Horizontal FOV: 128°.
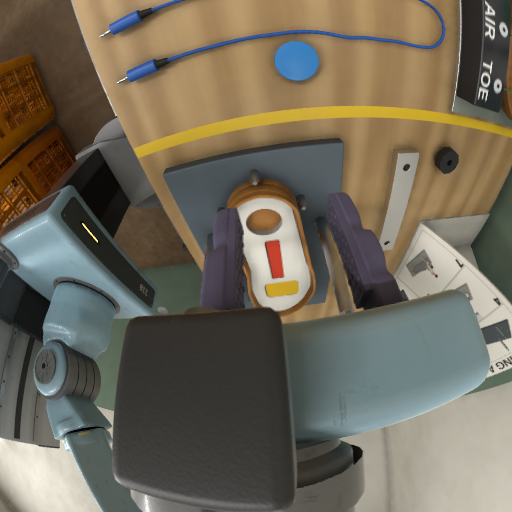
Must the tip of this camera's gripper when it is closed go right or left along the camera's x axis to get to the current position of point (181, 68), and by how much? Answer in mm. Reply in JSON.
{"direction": "left", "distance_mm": 54}

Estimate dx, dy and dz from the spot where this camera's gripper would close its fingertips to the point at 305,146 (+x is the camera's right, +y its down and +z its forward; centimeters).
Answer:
(5.3, -8.1, 7.4)

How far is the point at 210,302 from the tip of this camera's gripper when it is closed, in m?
0.053

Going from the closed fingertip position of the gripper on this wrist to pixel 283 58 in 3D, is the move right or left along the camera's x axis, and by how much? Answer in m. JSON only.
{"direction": "right", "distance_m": 0.029}

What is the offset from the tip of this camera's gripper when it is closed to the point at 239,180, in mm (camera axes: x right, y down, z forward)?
(-9, -55, 101)

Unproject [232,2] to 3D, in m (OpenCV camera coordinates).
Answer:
(-0.018, -0.190, 0.095)

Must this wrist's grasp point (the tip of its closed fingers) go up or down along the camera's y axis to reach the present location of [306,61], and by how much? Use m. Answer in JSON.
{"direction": "up", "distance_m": 0.134}

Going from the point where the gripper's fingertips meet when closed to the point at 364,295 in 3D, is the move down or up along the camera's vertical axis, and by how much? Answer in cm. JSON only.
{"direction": "down", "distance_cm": 3.4}

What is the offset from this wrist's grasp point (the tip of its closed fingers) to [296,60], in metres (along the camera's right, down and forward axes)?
(0.039, -0.134, 0.015)

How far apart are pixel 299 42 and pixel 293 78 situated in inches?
1.29

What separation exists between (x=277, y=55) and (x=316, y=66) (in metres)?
0.033

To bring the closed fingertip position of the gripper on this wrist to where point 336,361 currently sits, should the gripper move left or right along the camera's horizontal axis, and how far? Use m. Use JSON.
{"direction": "right", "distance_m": 0.026}

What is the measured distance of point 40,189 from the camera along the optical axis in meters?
0.660

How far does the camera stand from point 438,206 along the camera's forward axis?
26.2 centimetres

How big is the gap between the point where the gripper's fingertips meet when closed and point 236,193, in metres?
0.109

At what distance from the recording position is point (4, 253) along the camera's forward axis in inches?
9.94

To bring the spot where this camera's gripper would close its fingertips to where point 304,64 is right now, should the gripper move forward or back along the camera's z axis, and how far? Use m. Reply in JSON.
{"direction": "forward", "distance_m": 0.018}

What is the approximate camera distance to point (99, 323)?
351mm

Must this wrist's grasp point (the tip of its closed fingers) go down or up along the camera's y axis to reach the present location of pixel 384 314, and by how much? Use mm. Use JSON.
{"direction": "down", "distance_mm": 35}

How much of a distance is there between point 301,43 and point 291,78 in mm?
33
